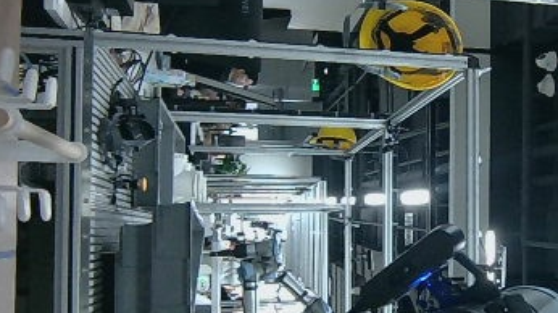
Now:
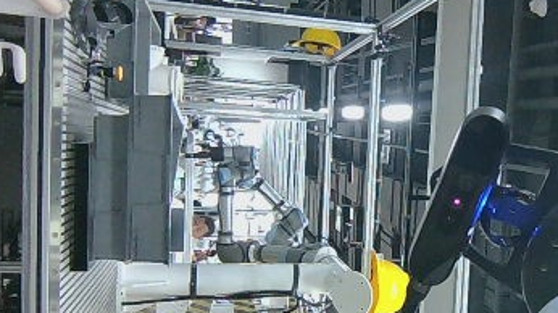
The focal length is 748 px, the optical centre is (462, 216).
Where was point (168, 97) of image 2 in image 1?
[188, 204]
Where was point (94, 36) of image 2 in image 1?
[119, 153]
